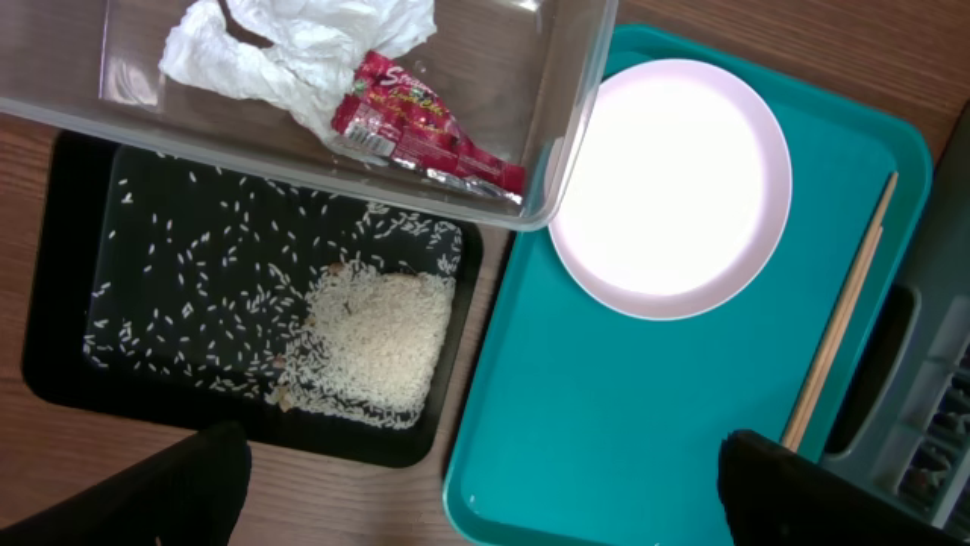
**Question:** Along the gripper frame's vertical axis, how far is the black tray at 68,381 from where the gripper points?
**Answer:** Down by 14.7 centimetres.

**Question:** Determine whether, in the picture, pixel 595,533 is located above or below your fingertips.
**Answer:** Below.

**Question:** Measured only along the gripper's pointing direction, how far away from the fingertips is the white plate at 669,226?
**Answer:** 28.4 centimetres.

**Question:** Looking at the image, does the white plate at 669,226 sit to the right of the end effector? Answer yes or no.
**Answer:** Yes.

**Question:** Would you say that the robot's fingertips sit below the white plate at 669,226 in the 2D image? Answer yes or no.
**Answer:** Yes.

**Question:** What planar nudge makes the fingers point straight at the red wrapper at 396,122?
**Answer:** Left by 5.9 centimetres, up by 2.0 centimetres.

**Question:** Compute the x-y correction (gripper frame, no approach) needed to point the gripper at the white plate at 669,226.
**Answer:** Right by 14.0 centimetres, down by 6.0 centimetres.

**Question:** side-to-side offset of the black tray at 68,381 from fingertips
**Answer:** Left by 29.5 centimetres.

